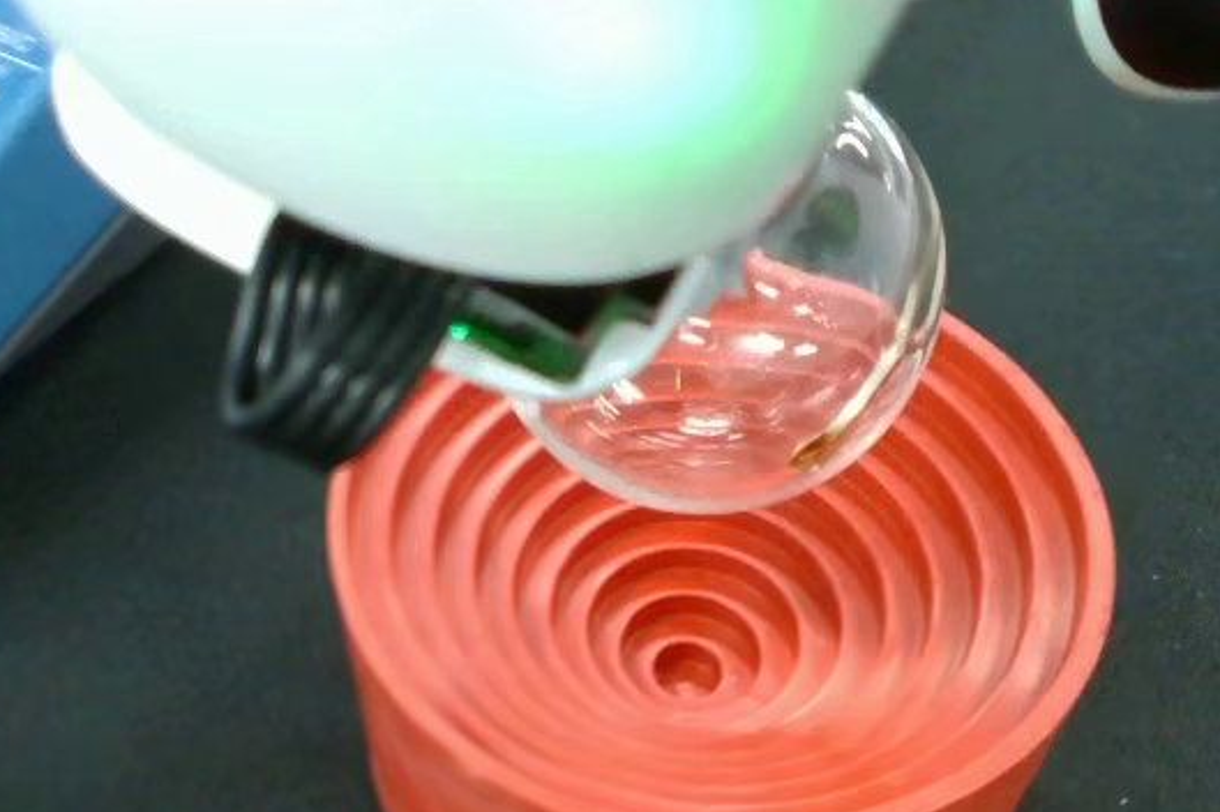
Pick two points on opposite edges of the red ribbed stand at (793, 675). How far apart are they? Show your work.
True size ≈ 8.6 cm
Opposite edges: (367, 725), (1102, 639)
Apparent size = √((1102 − 367)² + (725 − 639)²) = 740 px
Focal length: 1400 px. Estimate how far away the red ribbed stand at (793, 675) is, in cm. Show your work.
Distance from the camera = focal length × true size / apparent size = 1400 × 8.6 / 740 = 16.3 cm
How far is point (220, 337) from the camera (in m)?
0.257
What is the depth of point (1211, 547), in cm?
23.0
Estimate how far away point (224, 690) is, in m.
0.211
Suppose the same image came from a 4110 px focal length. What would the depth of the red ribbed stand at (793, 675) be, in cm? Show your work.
Distance from the camera = focal length × true size / apparent size = 4110 × 8.6 / 740 = 47.8 cm
